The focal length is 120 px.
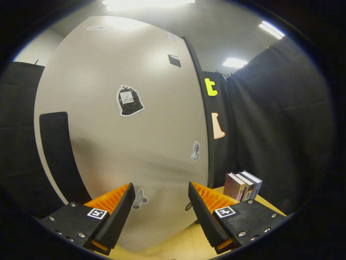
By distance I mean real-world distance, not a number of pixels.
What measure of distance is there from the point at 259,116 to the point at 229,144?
491 mm

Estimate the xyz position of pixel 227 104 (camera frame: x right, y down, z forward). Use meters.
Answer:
(0.671, -0.363, 1.328)

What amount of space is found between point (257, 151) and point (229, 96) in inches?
32.46

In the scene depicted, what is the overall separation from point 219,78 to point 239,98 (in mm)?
536

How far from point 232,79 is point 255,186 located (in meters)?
1.368

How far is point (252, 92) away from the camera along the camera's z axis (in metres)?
0.921

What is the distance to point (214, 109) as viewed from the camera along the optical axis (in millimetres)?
1299

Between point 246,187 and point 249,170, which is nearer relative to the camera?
point 246,187

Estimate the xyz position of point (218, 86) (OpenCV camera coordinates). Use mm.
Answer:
(620, -668, 1405)

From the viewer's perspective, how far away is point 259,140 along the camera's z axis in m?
0.871

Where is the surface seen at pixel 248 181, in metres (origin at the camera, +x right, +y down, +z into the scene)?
(0.370, 0.271, 0.429)

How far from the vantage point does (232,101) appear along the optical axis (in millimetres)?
1274

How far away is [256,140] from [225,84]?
949 mm

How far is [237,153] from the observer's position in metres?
1.131

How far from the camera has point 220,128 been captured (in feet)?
4.065

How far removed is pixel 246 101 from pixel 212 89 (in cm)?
50.6

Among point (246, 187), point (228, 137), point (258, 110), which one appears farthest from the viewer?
point (228, 137)

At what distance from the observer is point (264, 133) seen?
31.88 inches

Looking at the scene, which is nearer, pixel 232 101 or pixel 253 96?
pixel 253 96

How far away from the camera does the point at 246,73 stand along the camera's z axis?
0.930 m

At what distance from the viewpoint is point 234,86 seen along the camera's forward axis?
1.202 meters

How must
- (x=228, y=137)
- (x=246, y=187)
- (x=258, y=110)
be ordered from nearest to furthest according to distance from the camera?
(x=246, y=187)
(x=258, y=110)
(x=228, y=137)
